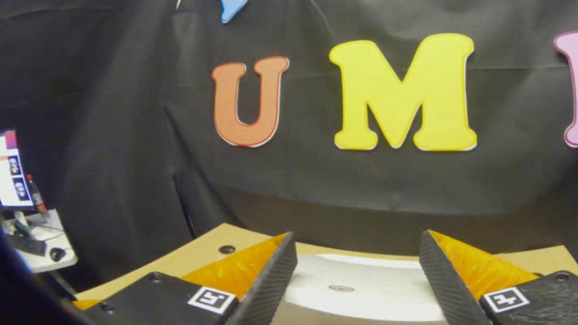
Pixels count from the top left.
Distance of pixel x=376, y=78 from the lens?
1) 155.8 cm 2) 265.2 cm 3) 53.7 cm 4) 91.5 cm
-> 3) 53.7 cm
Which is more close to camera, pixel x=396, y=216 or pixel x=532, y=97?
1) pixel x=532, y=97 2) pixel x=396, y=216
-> 1) pixel x=532, y=97
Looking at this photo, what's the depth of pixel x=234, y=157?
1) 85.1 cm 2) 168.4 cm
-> 1) 85.1 cm
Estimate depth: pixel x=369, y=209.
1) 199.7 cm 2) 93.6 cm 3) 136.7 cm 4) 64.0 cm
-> 4) 64.0 cm
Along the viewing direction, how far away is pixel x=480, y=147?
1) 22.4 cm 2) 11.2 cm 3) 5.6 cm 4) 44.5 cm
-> 4) 44.5 cm
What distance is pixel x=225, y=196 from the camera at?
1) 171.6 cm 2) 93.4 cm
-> 2) 93.4 cm
